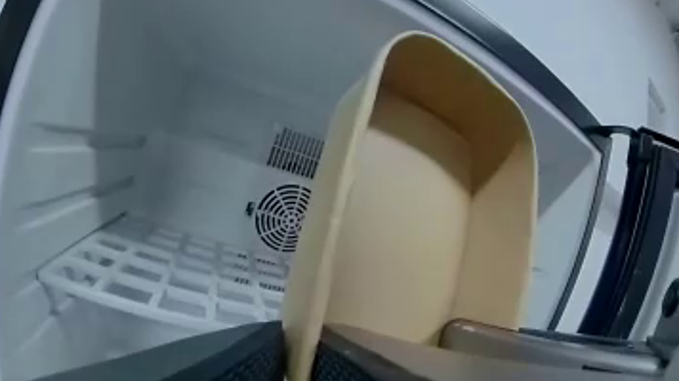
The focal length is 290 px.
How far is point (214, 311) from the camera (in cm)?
17.0
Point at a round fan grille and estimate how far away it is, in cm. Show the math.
Position in the image: (287, 212)
Edge pixels: (269, 246), (287, 183)
Size in pixels = √((287 − 269)² + (246 − 183)²) = 66 px
Real size ≈ 7.6 cm
Depth = focal length × real size ÷ size in pixels = 290 × 7.6 ÷ 66 = 33.4 cm
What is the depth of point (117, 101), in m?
0.179
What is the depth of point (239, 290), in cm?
21.6
